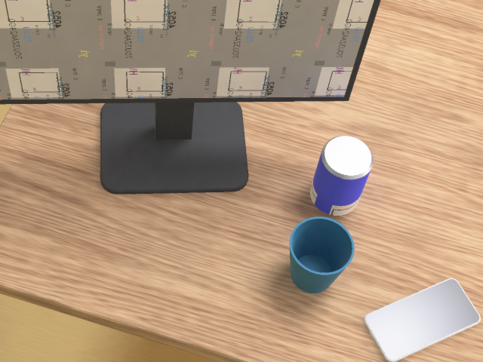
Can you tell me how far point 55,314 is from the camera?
2.08 meters

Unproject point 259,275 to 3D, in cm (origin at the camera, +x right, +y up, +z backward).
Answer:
(2.6, -13.4, -123.9)

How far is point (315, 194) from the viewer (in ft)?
4.23

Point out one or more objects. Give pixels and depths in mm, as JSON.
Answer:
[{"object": "phone", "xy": [421, 320], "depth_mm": 1216}, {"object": "monitor", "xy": [179, 75], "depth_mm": 1190}]

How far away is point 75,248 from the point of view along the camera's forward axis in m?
1.24

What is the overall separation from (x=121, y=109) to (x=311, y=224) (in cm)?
36.3

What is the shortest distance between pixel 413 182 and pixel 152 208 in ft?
1.32

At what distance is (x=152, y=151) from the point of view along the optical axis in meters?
1.32

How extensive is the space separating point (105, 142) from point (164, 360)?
0.87 meters

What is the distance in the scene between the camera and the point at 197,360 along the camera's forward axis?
205.2 centimetres

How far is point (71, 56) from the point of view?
1.14 meters

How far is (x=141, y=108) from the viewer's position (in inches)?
53.61

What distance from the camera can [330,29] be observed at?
1.14 metres

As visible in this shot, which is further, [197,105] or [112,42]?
[197,105]

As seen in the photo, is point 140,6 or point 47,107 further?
point 47,107

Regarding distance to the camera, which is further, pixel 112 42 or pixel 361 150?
pixel 361 150

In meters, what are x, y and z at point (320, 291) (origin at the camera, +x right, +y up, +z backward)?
(0.110, -0.154, -1.227)

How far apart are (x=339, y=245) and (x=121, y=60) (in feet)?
1.27
